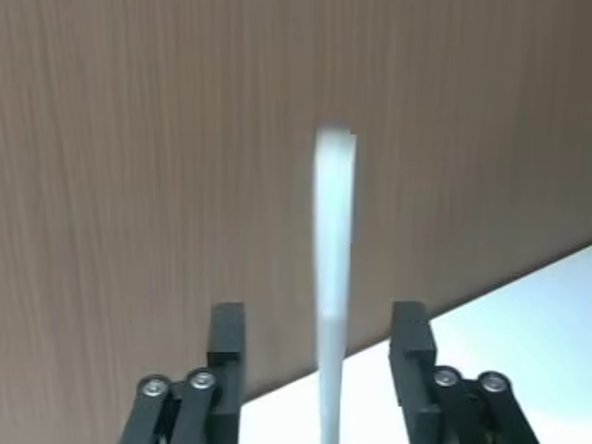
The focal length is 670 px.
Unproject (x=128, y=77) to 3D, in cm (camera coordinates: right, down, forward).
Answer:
(-8.6, -7.5, 34.2)

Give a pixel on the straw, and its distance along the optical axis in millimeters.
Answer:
[335, 291], 166 millimeters

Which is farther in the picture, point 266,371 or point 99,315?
point 266,371

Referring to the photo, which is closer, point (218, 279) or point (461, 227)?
point (218, 279)

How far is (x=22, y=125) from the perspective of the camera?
317 millimetres

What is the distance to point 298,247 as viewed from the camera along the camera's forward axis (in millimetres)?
456

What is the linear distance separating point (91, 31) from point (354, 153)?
0.648 ft

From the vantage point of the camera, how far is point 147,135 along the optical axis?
0.36 meters

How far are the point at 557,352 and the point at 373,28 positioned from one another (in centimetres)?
28.9

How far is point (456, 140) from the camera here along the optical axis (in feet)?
1.73

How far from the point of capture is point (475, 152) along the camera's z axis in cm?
54.6

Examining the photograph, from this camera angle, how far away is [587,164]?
2.187ft

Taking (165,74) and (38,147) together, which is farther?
(165,74)

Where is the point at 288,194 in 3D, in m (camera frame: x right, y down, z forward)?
(-0.005, -0.018, 0.435)

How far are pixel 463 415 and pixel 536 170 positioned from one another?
50.1cm

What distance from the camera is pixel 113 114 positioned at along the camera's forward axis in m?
0.34

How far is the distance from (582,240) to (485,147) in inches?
8.97

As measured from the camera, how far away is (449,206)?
1.796ft
